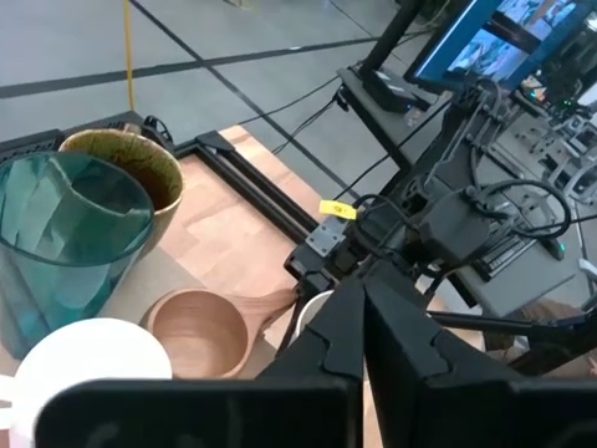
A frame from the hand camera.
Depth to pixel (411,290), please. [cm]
35.5 cm
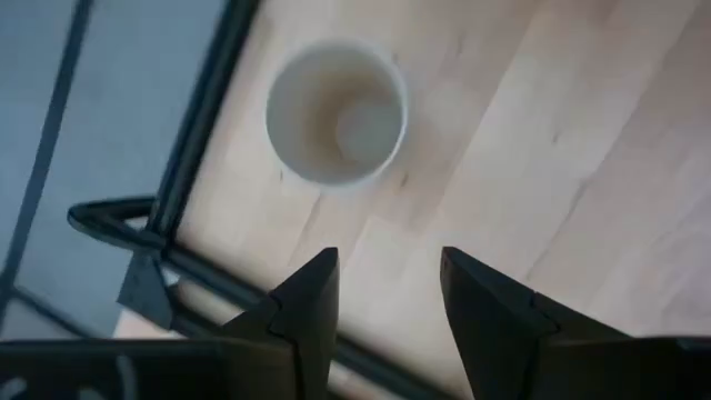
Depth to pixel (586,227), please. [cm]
27.3 cm
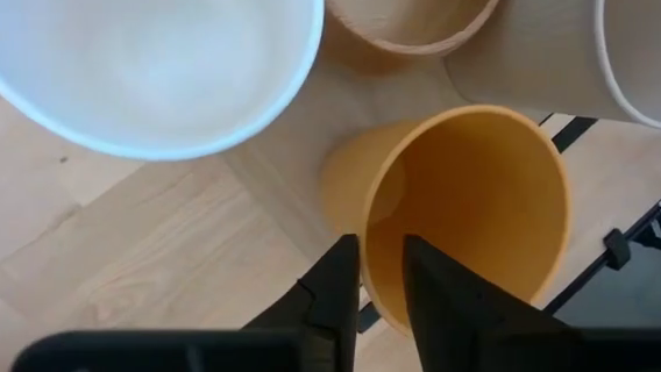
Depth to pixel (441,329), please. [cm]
7.3 cm
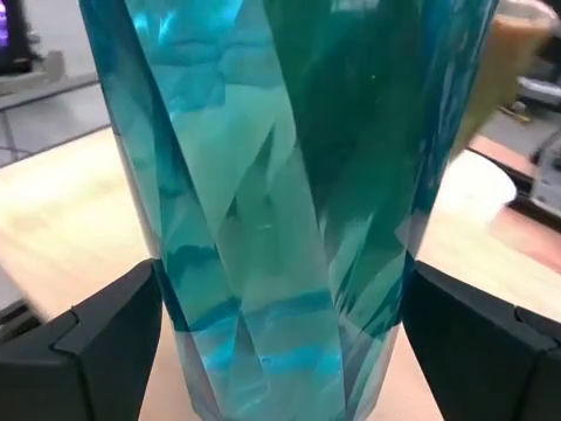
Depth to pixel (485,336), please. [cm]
7.3 cm
